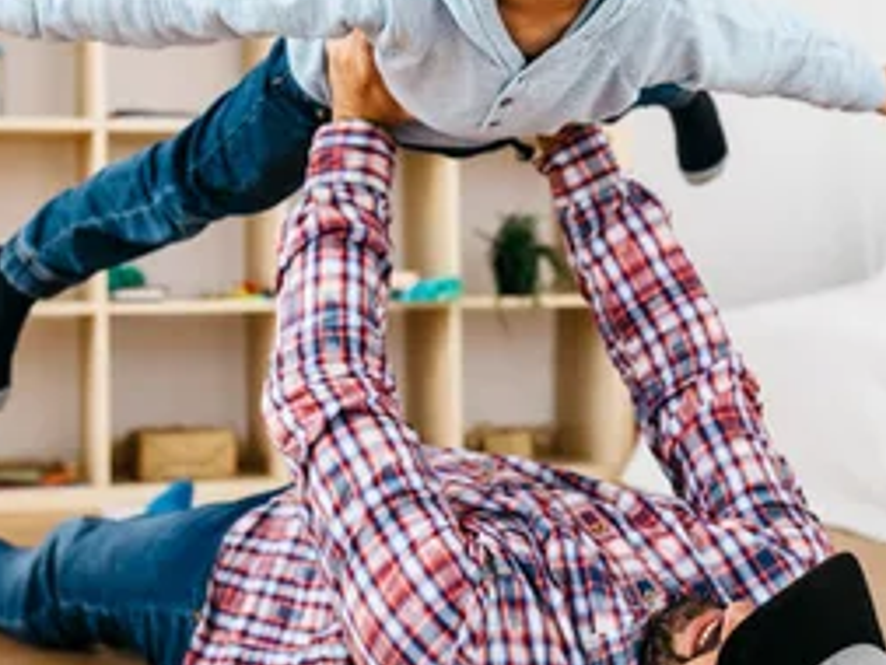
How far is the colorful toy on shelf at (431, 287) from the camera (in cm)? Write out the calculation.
Edges: (391, 289), (463, 289)
Actual size ≈ 14.7 cm
Size in pixels = 463 - 391 = 72 px
Focal length ≈ 2020 px
Distance = focal length × actual size / size in pixels = 2020 × 14.7 / 72 = 412.4 cm
